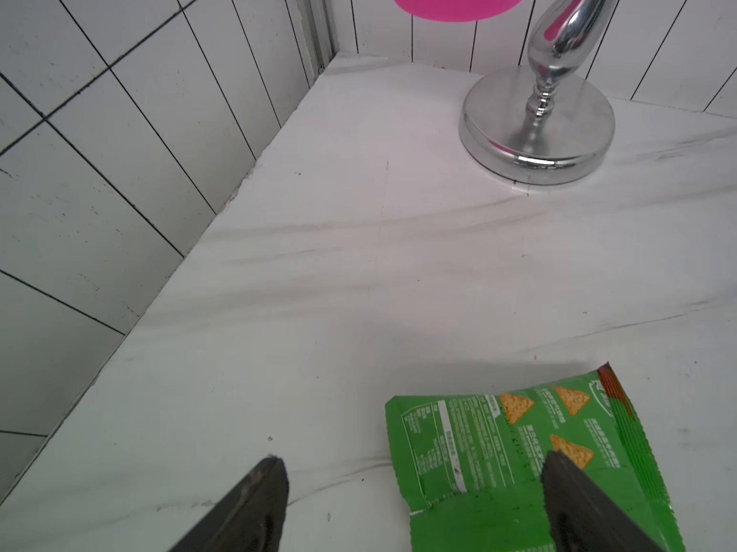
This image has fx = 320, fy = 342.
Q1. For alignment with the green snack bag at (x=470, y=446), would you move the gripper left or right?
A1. Right

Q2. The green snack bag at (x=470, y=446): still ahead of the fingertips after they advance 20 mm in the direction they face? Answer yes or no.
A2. Yes

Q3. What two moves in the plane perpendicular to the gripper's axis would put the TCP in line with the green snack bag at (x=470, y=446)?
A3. 35 mm right; 48 mm down

